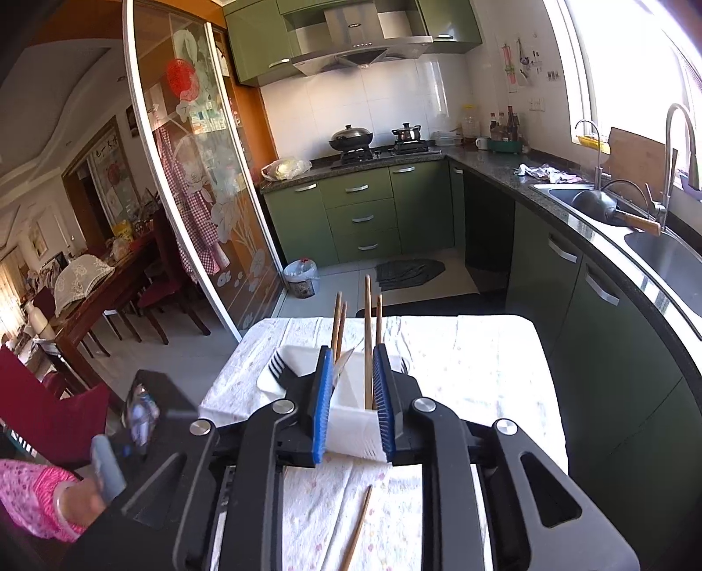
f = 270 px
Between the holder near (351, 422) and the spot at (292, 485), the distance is 173 mm.
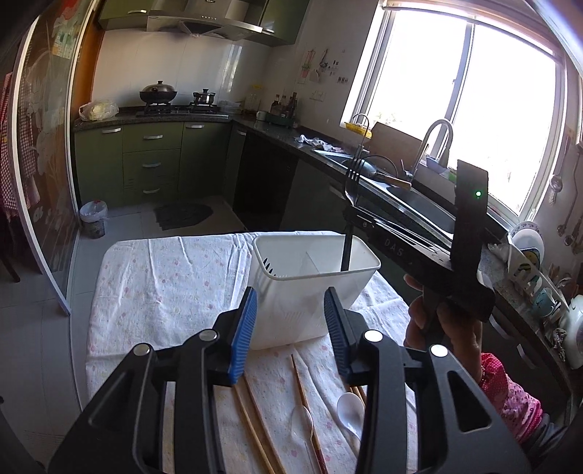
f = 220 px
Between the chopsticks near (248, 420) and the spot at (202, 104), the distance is 2054 mm.
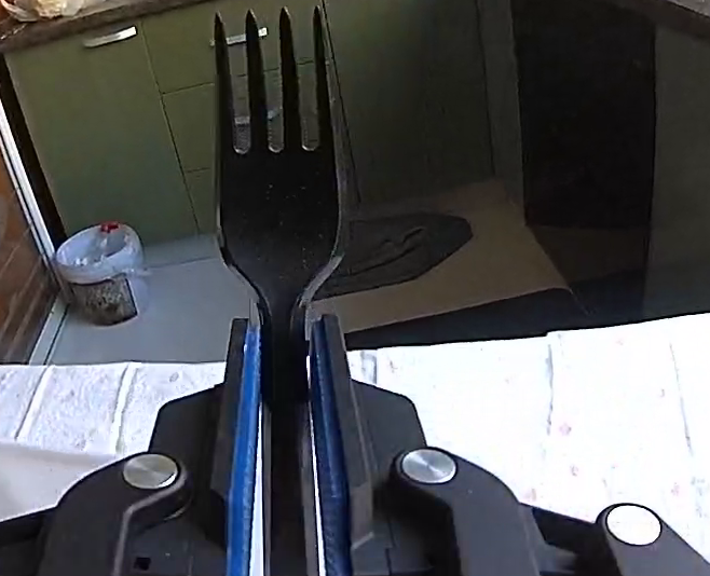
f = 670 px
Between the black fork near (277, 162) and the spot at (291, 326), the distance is 35 mm.
